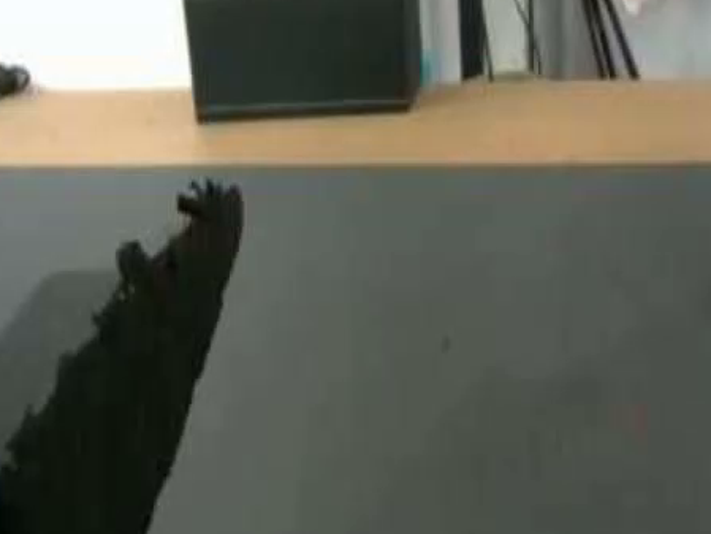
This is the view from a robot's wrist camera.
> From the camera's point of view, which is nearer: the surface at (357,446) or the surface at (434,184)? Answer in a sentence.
Looking at the surface at (357,446) and the surface at (434,184), what sits nearer the lens is the surface at (357,446).
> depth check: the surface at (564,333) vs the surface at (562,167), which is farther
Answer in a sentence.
Depth comparison of the surface at (564,333) and the surface at (562,167): the farther is the surface at (562,167).
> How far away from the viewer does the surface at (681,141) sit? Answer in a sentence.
The photo places the surface at (681,141) at a depth of 58 cm.
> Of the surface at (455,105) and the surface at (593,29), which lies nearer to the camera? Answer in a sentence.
Of the surface at (455,105) and the surface at (593,29), the one in front from the camera's view is the surface at (455,105).
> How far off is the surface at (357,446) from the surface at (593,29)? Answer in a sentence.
The estimated distance from the surface at (357,446) to the surface at (593,29) is 261 cm.
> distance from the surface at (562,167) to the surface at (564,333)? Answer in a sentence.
Going straight from the surface at (562,167) to the surface at (564,333) covers 21 cm.
